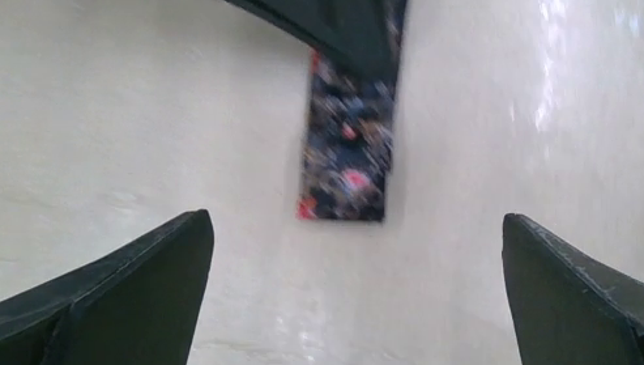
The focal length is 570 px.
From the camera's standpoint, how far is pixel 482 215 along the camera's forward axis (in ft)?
0.85

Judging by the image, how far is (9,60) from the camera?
26.7cm

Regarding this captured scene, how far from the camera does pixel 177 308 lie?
130 mm

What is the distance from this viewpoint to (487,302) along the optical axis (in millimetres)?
261

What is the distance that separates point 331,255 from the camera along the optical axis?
0.26 m

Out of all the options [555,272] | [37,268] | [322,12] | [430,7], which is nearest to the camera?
[555,272]

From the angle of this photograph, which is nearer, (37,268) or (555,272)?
(555,272)

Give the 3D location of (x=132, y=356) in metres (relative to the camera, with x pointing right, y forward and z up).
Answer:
(-0.034, 0.109, -0.031)

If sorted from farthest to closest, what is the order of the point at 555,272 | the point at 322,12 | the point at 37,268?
the point at 37,268 → the point at 322,12 → the point at 555,272

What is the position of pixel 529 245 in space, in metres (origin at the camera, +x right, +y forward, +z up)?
(0.045, 0.119, -0.013)

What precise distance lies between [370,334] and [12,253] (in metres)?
0.17

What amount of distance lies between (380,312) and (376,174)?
65mm

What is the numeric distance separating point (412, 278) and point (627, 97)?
13.3 centimetres

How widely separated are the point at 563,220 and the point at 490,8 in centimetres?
10.5

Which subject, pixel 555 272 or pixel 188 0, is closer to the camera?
pixel 555 272

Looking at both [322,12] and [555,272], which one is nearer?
[555,272]

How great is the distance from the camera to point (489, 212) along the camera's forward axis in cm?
25.8

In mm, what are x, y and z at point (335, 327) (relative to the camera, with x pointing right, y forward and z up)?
(7, 267, -66)

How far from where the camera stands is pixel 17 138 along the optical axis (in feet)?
0.88

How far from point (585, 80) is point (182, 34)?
0.19 m

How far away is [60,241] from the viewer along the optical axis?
27.1 centimetres

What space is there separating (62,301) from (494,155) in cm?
20.4

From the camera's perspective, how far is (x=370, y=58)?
231 mm
